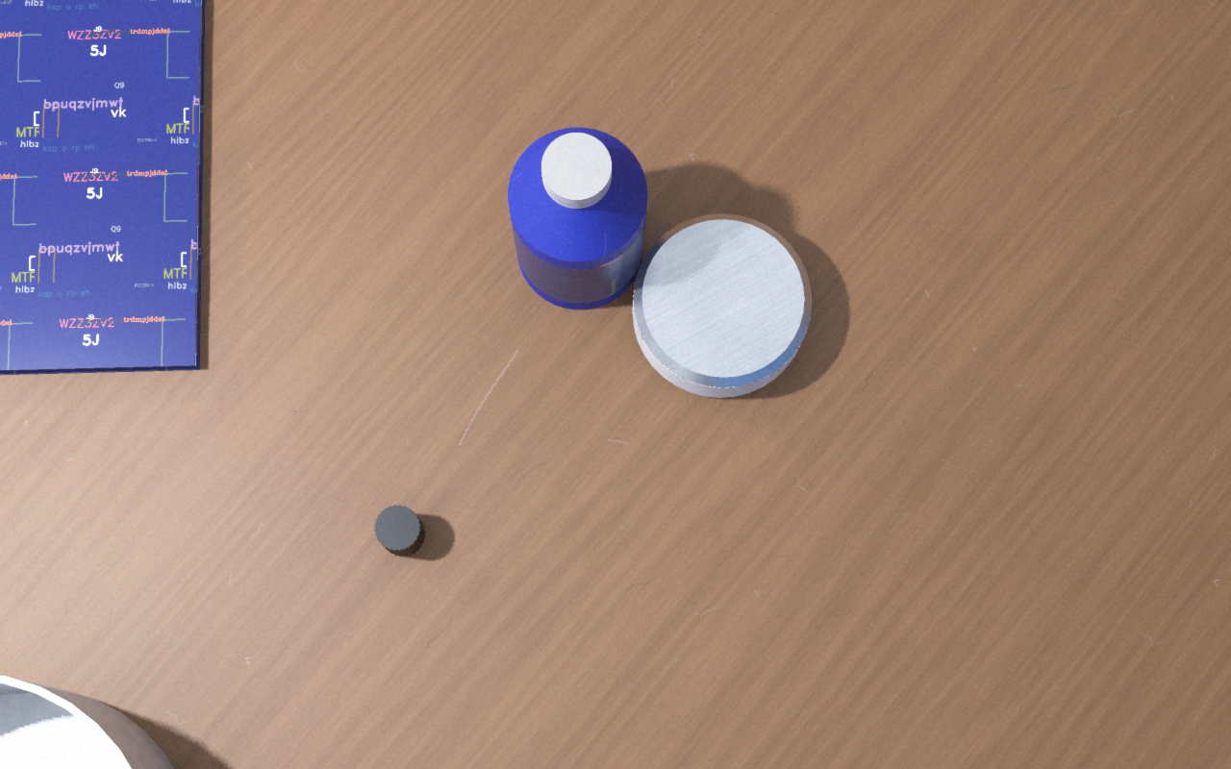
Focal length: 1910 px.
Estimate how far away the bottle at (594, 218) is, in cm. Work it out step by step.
Actual size ≈ 6.0 cm
Edge pixels: (511, 218), (645, 218)
Size in the image = 645 - 511 = 134 px
Depth = focal length × actual size / size in the image = 1910 × 6.0 / 134 = 85.5 cm
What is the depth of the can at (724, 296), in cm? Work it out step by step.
Actual size ≈ 8.7 cm
Edge pixels: (681, 387), (760, 222)
Size in the image = √((760 - 681)² + (387 - 222)²) = 183 px
Depth = focal length × actual size / size in the image = 1910 × 8.7 / 183 = 90.8 cm
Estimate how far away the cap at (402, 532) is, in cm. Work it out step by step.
Actual size ≈ 2.5 cm
Edge pixels: (381, 511), (418, 549)
Size in the image = √((418 - 381)² + (549 - 511)²) = 53 px
Depth = focal length × actual size / size in the image = 1910 × 2.5 / 53 = 90.1 cm
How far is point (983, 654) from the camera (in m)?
0.910
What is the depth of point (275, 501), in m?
0.922
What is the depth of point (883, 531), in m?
0.921
